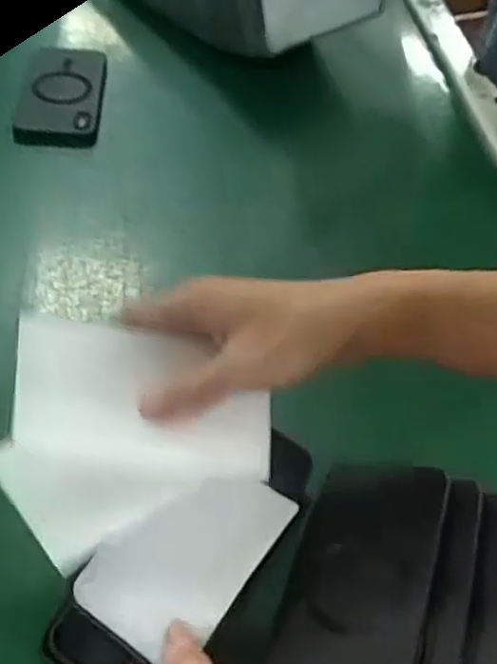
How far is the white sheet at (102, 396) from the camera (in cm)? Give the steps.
Edge pixels: (15, 381), (270, 422)
True size ≈ 12.7 cm
Size in the image = √((270 − 15)² + (422 − 381)²) = 258 px
Focal length ≈ 700 px
Distance = focal length × true size / size in the image = 700 × 12.7 / 258 = 34.5 cm
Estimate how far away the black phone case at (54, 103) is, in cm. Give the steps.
Edge pixels: (58, 47), (58, 146)
True size ≈ 9.3 cm
Size in the image = 146 − 47 = 99 px
Distance = focal length × true size / size in the image = 700 × 9.3 / 99 = 65.8 cm
